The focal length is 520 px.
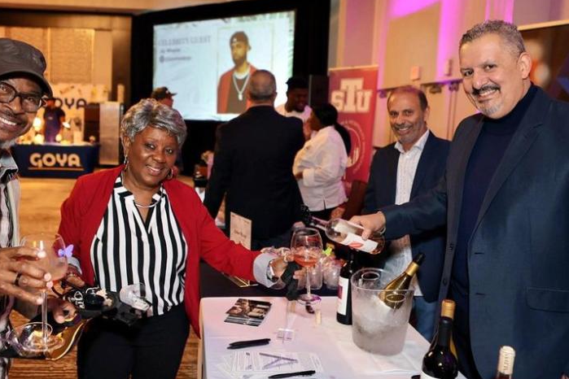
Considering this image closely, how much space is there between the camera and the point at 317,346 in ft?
5.38

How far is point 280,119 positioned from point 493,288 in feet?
6.50

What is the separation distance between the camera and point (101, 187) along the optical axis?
1.84 meters

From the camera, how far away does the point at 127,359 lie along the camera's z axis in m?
1.81

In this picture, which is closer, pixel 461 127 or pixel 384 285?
pixel 384 285

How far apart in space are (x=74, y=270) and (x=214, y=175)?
170 cm

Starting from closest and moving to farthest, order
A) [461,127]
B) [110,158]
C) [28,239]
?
[28,239]
[461,127]
[110,158]

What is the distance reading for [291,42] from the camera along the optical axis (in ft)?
30.2

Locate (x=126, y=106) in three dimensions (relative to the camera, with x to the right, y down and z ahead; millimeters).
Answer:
(-3938, -2060, 12644)

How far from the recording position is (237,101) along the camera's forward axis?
10.5m

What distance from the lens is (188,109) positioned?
36.6ft

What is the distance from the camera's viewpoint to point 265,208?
3.35 meters

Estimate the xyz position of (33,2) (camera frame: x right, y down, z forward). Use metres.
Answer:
(-5.75, -4.31, 11.48)

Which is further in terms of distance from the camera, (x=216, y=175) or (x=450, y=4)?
(x=450, y=4)

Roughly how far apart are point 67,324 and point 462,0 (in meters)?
5.27

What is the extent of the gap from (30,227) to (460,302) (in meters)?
6.20

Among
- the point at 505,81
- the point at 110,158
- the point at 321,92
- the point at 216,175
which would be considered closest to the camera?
the point at 505,81

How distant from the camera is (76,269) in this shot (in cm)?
171

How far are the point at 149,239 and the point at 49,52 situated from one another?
12.4 m

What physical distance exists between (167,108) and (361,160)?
5229mm

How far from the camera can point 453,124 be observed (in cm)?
560

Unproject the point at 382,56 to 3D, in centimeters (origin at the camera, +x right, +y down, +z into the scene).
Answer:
(146, -201, 796)

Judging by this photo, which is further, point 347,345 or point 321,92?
point 321,92
